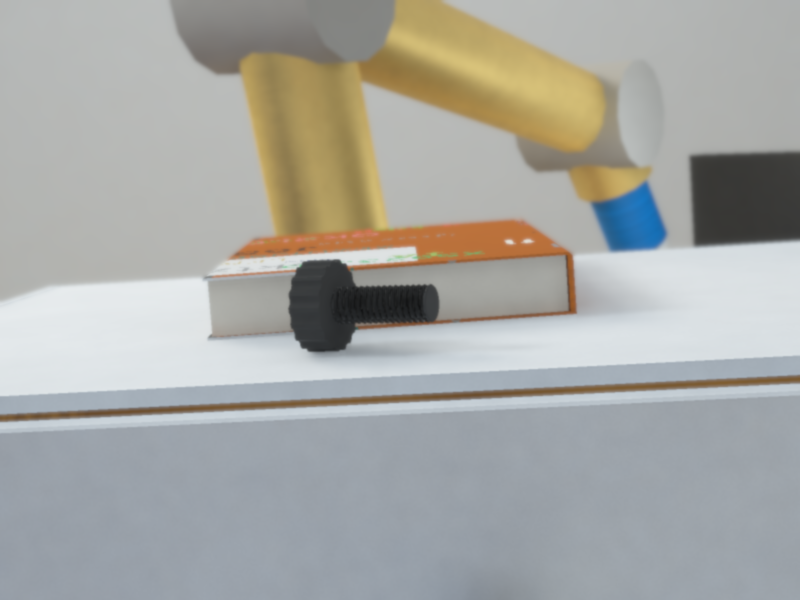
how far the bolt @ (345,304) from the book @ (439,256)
0.076 m
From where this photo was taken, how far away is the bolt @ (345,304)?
0.436 m
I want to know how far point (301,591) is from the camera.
0.390 m
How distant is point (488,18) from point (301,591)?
3.917 m
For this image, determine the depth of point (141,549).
0.394 m
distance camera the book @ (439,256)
0.504 m
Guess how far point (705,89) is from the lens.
4.045 m
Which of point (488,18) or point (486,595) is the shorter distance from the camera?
Point (486,595)
